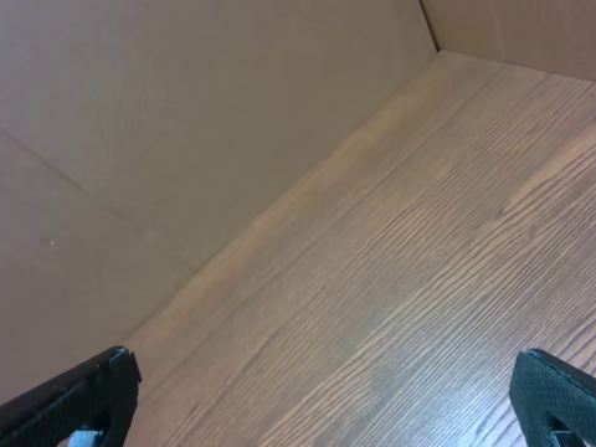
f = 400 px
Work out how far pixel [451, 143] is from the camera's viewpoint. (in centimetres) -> 64.9 cm
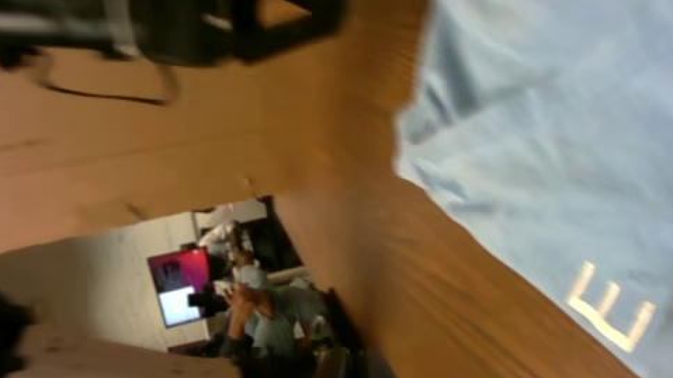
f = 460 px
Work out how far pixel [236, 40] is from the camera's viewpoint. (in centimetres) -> 22.6 cm
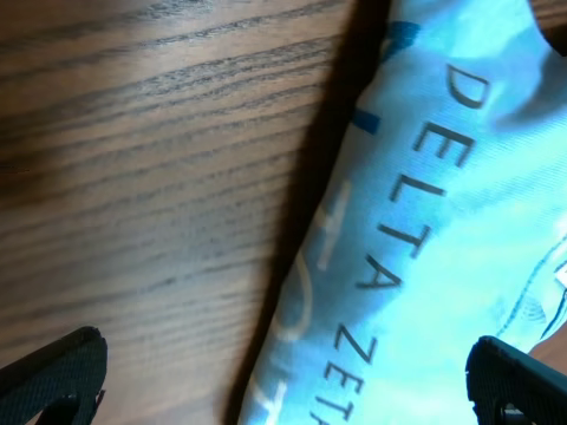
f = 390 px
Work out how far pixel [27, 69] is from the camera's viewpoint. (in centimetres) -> 10.0 cm
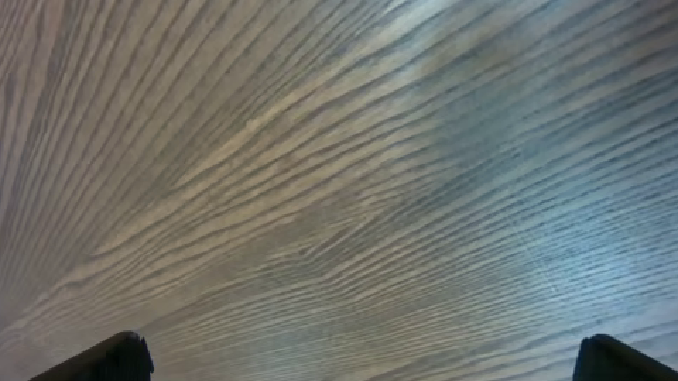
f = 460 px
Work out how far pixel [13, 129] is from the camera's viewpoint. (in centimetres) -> 33.4 cm
